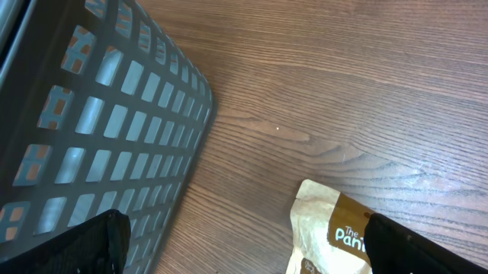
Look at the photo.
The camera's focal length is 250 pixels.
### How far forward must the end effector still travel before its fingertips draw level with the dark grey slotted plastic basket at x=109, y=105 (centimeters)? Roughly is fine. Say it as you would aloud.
ten centimetres

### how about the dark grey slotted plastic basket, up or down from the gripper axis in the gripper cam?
up

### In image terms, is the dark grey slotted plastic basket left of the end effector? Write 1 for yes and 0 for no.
1

